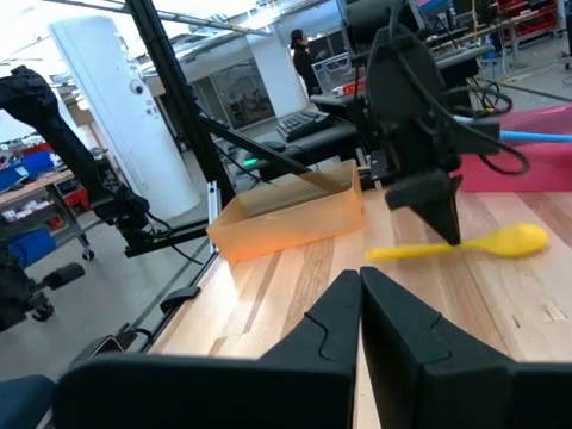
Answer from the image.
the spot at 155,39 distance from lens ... 73.1 centimetres
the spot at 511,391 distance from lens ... 3.4 centimetres
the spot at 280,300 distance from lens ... 49.5 centimetres
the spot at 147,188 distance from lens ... 483.1 centimetres
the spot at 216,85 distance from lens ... 515.7 centimetres
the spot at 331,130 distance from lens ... 114.2 centimetres
